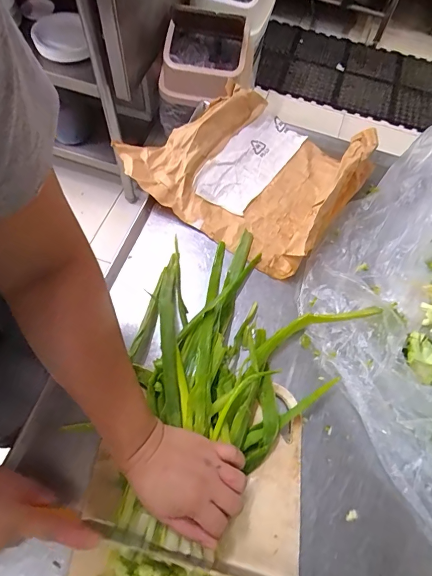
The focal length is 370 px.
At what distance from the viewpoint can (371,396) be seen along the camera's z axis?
1.441ft

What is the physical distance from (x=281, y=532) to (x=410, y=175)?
1.619 ft

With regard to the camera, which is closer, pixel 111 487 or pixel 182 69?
pixel 111 487

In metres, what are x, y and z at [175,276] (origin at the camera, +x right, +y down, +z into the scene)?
(-0.056, -0.015, 0.515)

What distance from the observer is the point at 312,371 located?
487 millimetres

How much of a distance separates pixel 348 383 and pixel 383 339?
0.07 metres

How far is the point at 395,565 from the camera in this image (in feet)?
1.30

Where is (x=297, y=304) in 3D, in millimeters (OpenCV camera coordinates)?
(115, 23, 520)

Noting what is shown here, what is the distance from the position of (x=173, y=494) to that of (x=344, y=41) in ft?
8.78

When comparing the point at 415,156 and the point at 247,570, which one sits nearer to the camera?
the point at 247,570

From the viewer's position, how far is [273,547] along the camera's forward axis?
0.39m

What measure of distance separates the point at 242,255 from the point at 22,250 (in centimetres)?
31.3

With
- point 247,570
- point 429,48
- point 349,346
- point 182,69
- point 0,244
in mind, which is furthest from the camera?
point 429,48

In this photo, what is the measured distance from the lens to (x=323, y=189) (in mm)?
604

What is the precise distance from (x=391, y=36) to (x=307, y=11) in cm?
51.2

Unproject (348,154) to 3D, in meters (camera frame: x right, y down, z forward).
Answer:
(0.200, -0.202, 0.559)

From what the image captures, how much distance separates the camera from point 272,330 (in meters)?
0.51

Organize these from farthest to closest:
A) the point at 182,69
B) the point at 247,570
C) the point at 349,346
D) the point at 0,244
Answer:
the point at 182,69 > the point at 349,346 > the point at 247,570 > the point at 0,244

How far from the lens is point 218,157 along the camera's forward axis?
1.981ft

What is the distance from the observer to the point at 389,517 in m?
0.41

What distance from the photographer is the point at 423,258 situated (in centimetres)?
51.3

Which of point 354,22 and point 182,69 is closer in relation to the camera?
point 182,69

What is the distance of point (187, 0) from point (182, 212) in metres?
1.09
